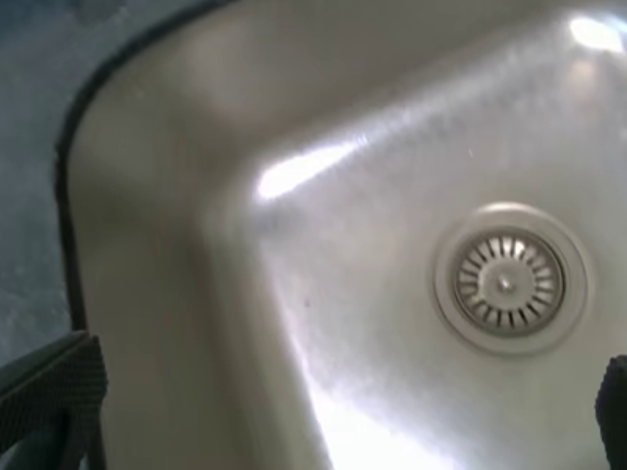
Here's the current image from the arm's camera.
Edge to edge, how wide is the drain at pixel (x=511, y=281)? Give it in m.
=> 0.108 m
What's the distance to the drain at pixel (x=511, y=281) from the camera position? Give it in m.
=> 0.378 m
